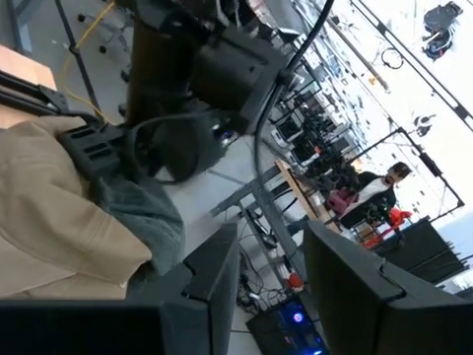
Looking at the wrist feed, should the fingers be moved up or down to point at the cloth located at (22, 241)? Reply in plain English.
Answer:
Needs to go down.
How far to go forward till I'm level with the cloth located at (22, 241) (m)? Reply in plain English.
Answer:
Roughly 0.101 metres.
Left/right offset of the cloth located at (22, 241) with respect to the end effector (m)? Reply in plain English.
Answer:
0.167 metres left, more or less.
